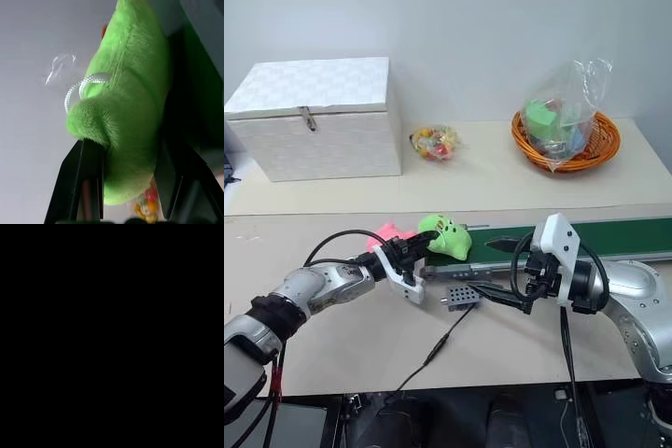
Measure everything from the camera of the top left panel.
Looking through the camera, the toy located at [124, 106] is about 0.072 m away.
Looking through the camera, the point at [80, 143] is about 0.072 m away.
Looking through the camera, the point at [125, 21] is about 0.091 m away.
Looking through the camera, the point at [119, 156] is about 0.072 m away.
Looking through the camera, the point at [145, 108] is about 0.077 m away.
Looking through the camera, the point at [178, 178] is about 0.063 m away.
